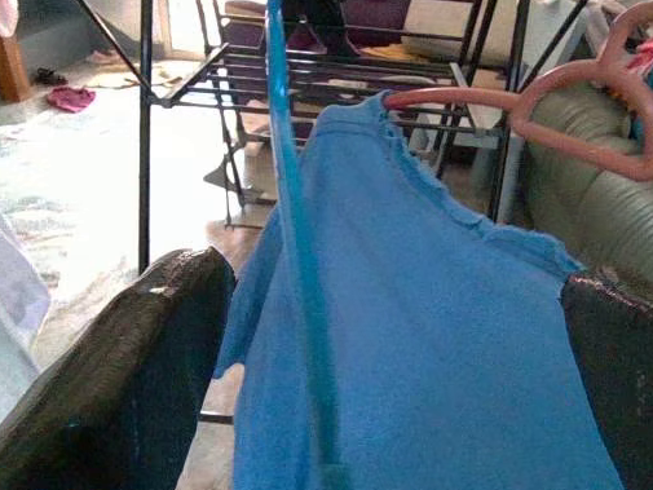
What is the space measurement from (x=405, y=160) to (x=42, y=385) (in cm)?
24.3

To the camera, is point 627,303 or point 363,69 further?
point 363,69

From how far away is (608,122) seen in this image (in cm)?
98.8

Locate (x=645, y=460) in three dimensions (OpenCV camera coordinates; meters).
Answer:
(0.047, 0.031, 0.074)

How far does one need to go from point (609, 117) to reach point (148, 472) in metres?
1.12

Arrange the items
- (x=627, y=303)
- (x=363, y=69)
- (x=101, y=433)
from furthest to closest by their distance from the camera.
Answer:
1. (x=363, y=69)
2. (x=627, y=303)
3. (x=101, y=433)

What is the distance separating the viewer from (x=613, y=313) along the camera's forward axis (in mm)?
81

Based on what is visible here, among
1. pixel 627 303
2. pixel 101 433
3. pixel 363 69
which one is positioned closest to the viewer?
pixel 101 433

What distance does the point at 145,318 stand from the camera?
0.232ft

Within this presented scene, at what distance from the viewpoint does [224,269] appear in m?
0.10

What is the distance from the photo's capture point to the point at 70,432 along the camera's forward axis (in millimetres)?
56

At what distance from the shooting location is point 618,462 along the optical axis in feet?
0.27

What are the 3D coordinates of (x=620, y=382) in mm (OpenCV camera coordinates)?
(46, 22, 80)

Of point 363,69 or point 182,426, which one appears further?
point 363,69

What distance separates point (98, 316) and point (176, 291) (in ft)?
0.04

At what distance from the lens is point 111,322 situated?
7.0 cm

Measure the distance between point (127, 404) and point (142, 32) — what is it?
896 mm

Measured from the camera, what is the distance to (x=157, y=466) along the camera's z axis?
0.230 feet

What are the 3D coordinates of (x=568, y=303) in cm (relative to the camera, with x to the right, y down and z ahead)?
(4.6, 1.1, 9.8)

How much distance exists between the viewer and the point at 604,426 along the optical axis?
0.280ft

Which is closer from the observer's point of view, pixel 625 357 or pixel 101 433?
pixel 101 433

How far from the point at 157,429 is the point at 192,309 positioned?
0.062 ft

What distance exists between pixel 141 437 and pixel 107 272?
1.17 meters
